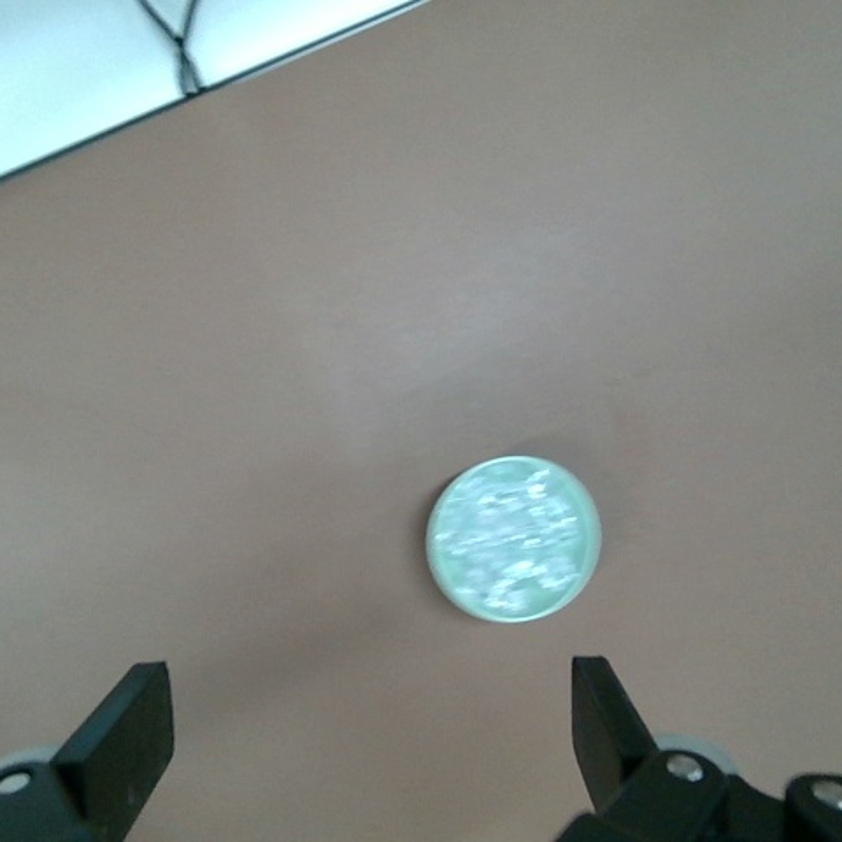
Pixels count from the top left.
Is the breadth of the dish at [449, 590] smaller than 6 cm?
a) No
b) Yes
a)
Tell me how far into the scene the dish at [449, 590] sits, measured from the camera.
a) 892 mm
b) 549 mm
b)
